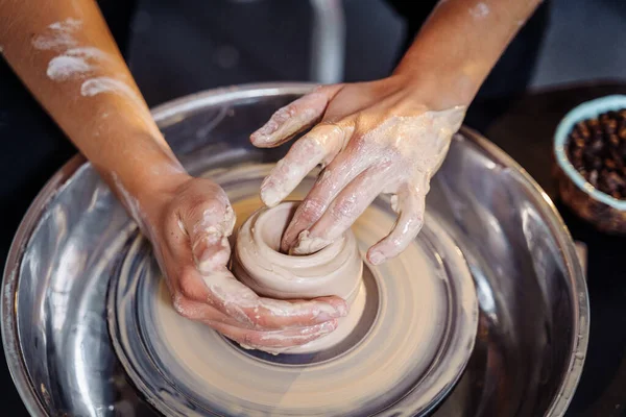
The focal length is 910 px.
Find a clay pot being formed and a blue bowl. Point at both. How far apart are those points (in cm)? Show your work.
Clay pot being formed: pixel (299, 269), depth ≈ 60.4 cm
Blue bowl: pixel (576, 181), depth ≈ 71.5 cm
Gap across the image ≈ 22.4 cm
Depth gap = 71.5 − 60.4 = 11.1 cm
Total distance = √(gap across the image² + depth gap²) = √(22.4² + 11.1²) = 25.0 cm
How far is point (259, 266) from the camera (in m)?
0.60
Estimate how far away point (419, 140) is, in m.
0.66
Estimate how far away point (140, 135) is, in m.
0.67
